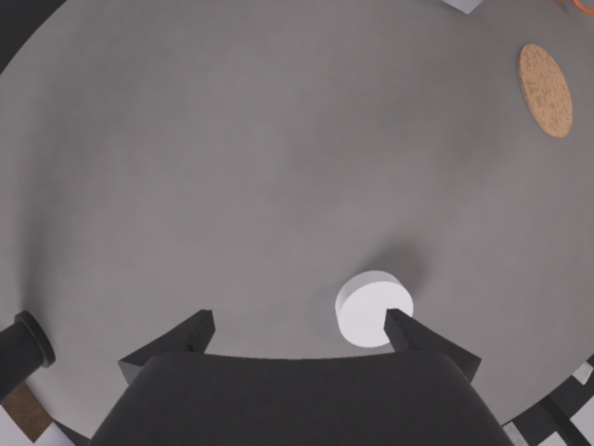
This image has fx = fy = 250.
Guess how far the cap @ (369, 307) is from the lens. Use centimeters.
13.8

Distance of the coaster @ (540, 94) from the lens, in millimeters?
117

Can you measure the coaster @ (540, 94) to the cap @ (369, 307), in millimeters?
229

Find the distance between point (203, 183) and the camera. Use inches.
5.7

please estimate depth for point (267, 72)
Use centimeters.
13.2

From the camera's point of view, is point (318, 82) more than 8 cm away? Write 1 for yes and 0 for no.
1

